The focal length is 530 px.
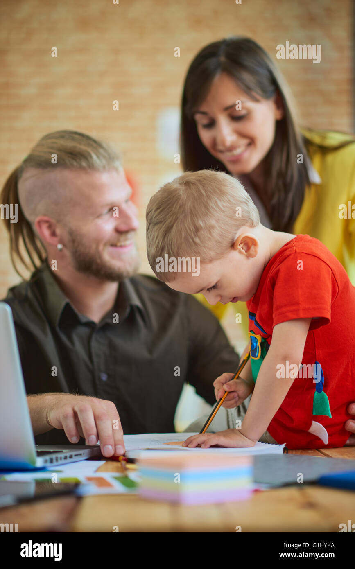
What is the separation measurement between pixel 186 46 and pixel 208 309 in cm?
273

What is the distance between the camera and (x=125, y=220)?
1666mm

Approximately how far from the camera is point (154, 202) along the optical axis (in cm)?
96

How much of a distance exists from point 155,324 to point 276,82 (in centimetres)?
90

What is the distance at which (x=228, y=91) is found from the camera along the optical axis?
168 centimetres

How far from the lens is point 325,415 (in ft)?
3.12

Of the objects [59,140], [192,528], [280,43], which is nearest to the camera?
[192,528]

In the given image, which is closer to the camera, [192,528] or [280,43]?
[192,528]

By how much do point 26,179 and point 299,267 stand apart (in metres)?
1.09

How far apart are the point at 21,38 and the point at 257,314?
3.69 meters

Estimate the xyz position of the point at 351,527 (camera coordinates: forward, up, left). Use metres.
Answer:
(0.46, -0.21, -0.15)

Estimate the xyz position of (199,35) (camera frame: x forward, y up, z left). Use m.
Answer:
(3.84, 1.81, -0.16)

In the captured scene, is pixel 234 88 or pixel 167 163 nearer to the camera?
pixel 234 88

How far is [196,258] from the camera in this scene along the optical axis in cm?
92

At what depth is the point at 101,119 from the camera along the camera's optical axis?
12.9 feet

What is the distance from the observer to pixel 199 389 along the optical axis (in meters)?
1.73

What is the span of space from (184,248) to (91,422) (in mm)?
334

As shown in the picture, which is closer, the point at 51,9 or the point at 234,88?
the point at 234,88

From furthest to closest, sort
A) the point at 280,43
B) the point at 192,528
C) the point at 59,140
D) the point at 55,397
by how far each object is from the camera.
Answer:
1. the point at 280,43
2. the point at 59,140
3. the point at 55,397
4. the point at 192,528

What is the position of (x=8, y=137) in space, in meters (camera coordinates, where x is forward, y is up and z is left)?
(3.90, 1.09, 1.25)

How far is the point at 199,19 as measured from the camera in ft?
12.6

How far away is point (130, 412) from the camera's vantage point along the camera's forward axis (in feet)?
5.33

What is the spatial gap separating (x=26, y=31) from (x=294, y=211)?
308 centimetres
